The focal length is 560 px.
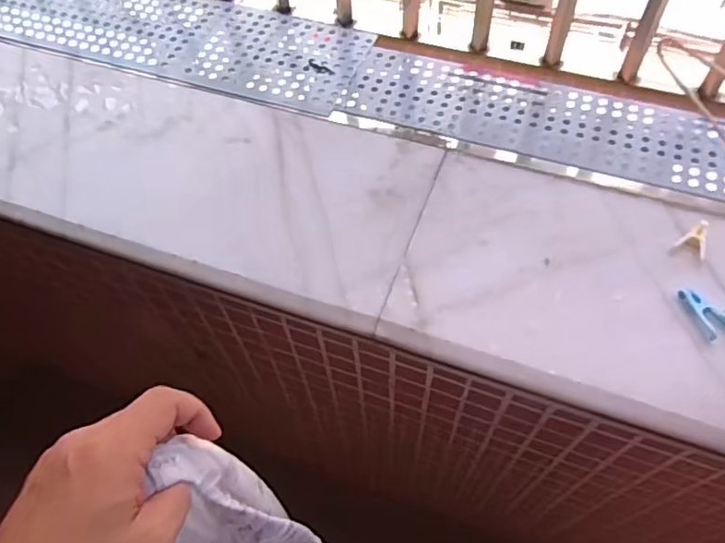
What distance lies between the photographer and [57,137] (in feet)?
2.54

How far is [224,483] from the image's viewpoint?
0.39 m

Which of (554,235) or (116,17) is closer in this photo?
(554,235)

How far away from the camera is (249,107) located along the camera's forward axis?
0.78 m

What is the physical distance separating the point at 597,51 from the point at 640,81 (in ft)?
0.25

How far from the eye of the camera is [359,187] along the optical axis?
68.6 cm

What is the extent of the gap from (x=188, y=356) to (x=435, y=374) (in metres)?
0.53

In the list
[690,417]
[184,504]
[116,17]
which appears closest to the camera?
[184,504]

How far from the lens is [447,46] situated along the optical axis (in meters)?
0.85

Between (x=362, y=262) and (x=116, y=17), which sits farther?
(x=116, y=17)

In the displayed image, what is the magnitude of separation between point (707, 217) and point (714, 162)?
0.10 meters

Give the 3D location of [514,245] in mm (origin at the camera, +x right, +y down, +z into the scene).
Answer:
(173, -30, 627)

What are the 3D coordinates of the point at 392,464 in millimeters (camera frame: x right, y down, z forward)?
(64, 409, 1187)

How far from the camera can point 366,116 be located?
76.0 centimetres

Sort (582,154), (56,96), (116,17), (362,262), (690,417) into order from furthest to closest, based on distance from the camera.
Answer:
(116,17)
(56,96)
(582,154)
(362,262)
(690,417)

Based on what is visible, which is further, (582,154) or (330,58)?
(330,58)

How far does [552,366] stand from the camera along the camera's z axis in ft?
1.80

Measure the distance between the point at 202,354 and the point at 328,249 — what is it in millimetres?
504

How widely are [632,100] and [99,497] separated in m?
0.78

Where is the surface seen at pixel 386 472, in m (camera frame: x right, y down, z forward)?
(0.054, 0.436, 1.220)

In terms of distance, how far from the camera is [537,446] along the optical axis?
0.80 metres

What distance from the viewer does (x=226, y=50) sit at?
861mm

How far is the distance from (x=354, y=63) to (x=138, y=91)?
12.62 inches
